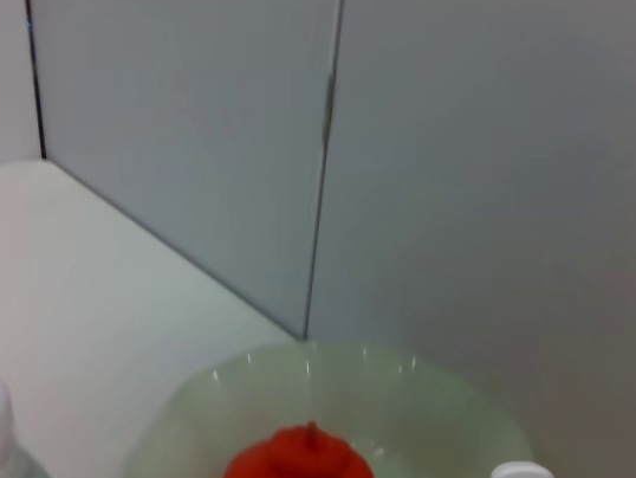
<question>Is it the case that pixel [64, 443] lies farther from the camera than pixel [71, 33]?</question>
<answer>No.</answer>
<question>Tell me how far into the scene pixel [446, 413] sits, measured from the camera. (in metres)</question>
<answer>0.426 m.</answer>
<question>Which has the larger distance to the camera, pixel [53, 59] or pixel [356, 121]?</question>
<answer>Pixel [53, 59].</answer>
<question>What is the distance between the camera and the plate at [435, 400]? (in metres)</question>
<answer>0.431 m.</answer>
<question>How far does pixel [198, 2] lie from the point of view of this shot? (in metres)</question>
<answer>0.512 m.</answer>
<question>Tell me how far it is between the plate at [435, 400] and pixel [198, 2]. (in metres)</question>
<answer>0.317 m.</answer>
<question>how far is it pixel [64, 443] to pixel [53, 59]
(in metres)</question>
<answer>0.395 m.</answer>
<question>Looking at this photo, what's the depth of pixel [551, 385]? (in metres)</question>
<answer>0.391 m.</answer>
